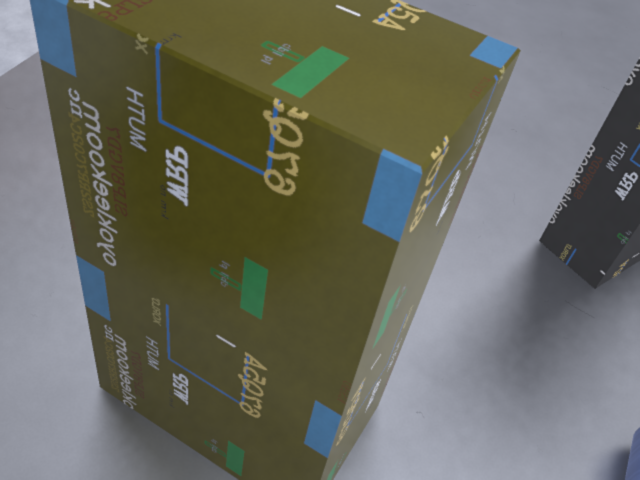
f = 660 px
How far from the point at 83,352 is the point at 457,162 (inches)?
Best guess: 7.4 in.
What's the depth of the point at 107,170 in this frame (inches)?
The camera is 6.6 in from the point at 107,170.
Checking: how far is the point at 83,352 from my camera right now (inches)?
The camera is 10.6 in from the point at 83,352.
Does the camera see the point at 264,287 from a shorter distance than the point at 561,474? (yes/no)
yes
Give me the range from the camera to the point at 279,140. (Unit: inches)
It's 5.1 in away.
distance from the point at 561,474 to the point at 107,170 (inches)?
Looks like 8.2 in.
